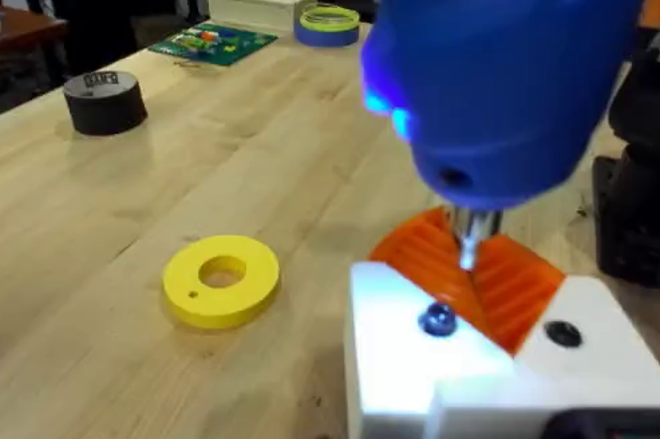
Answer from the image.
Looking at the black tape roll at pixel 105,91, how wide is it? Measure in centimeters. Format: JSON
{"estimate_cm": 8.3}
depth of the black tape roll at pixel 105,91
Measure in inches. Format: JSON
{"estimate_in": 23.4}
